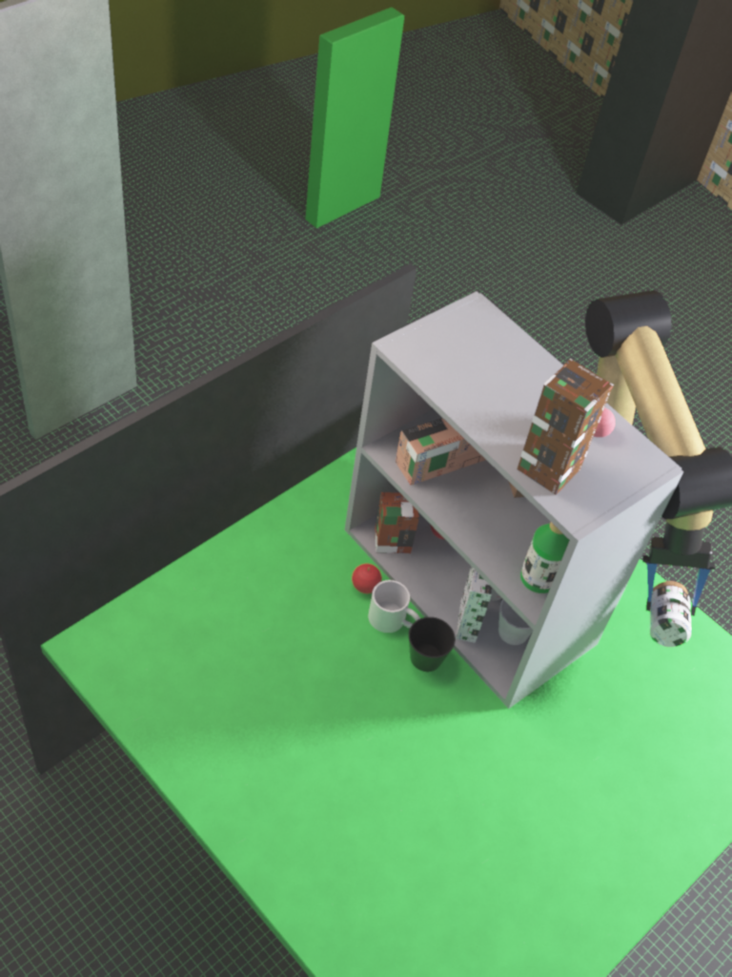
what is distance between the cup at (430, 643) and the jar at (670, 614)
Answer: 0.46 metres
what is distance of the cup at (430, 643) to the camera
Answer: 2.26 metres
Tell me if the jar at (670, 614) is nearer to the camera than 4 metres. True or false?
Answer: True
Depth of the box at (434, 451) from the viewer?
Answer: 2.10 metres
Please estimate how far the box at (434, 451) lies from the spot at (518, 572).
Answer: 0.26 metres
